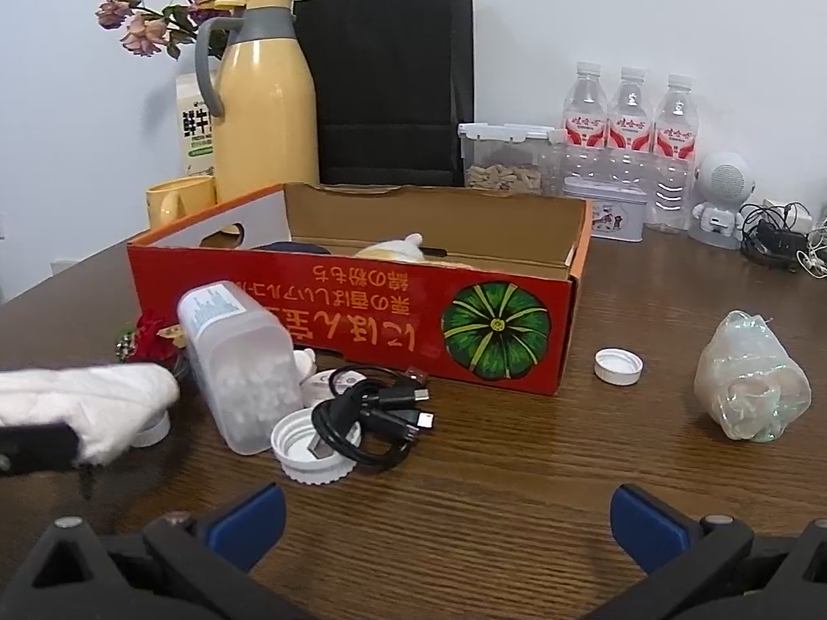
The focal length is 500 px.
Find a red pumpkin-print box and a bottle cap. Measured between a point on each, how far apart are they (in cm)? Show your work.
Red pumpkin-print box: at (484, 312), depth ~ 26.1 cm
Bottle cap: at (619, 366), depth ~ 29.5 cm
Gap in the image plane ~ 9.0 cm
Depth gap = 29.5 - 26.1 = 3.4 cm
Total distance = sqrt(gap in the image plane**2 + depth gap**2) = sqrt(9.0**2 + 3.4**2) = 9.6 cm
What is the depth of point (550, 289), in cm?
24.4
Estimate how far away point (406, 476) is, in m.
0.222
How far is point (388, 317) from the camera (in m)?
0.280
